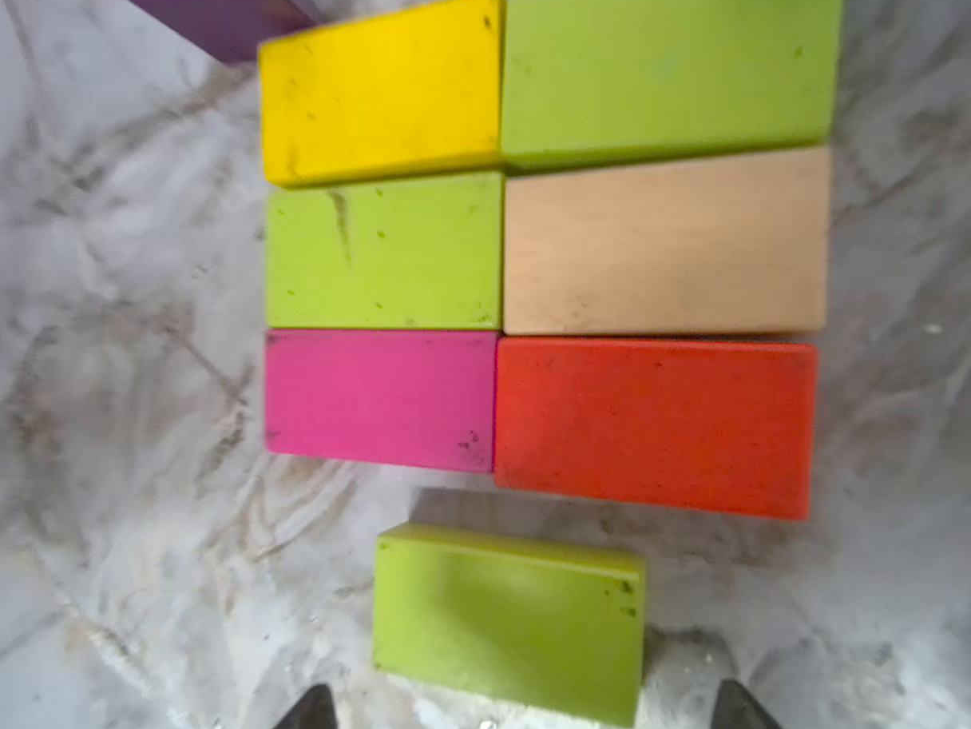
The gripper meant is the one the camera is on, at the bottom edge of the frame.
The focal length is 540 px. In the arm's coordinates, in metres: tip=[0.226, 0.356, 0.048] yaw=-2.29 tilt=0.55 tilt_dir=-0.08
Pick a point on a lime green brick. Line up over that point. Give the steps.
Lime green brick: pixel (513, 619)
Going straight down, the gripper lands at: (557, 670)
Error right in the image ≈ -0.010 m
Error up in the image ≈ 0.008 m
Image right, in the arm's axes = (cos(yaw), sin(yaw)) = (cos(-2.29), sin(-2.29)) = (-0.659, -0.752)
Image up, in the arm's axes = (-sin(yaw), cos(yaw)) = (0.752, -0.659)
Move = error right × image right + error up × image up = -0.010 × (-0.659, -0.752) + 0.008 × (0.752, -0.659) = (0.013, 0.002) m
Goal = tip + move = (0.226, 0.356) + (0.013, 0.002) = (0.239, 0.358) m
Distance to move = √(0.013² + 0.002²) = 0.013 m
Lined up before the move (within 0.02 m)? 0.013 < 0.02, so yes
